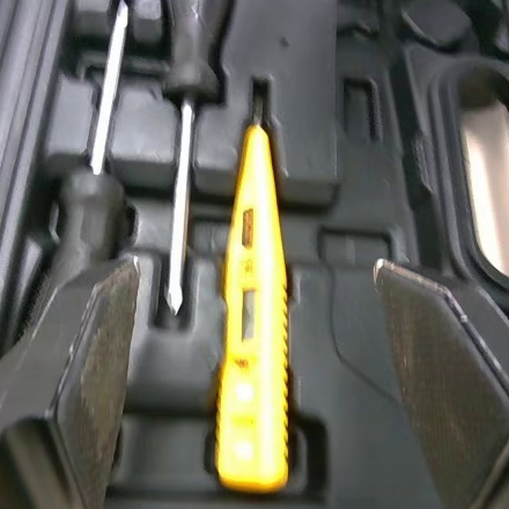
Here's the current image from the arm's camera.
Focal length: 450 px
**Question:** Does the yellow test pen seen at column 250, row 347 stretch wider than 4cm?
1. Yes
2. No
**Answer:** 2. No

**Question:** Roughly how long would you say the yellow test pen seen at column 250, row 347 is?
1. 11.5cm
2. 7.7cm
**Answer:** 1. 11.5cm

**Question:** What's the depth to the yellow test pen seen at column 250, row 347?
1. 22.2cm
2. 7.4cm
3. 12.8cm
**Answer:** 3. 12.8cm

